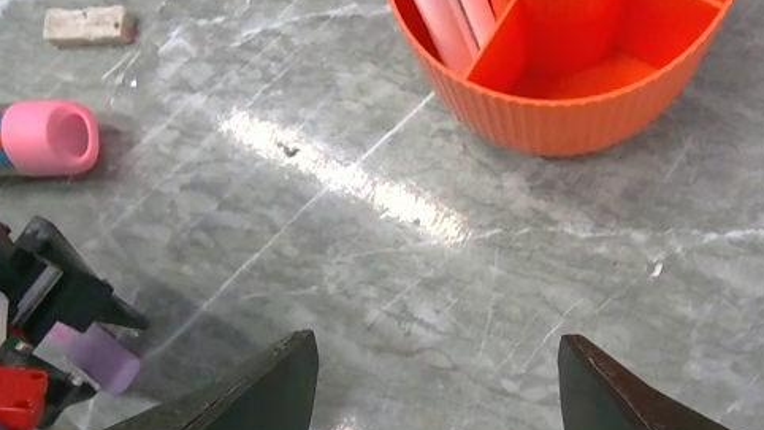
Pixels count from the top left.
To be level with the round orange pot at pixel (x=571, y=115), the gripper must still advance 12.6 cm.
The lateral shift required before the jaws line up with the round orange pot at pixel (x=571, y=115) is 5.0 cm right.
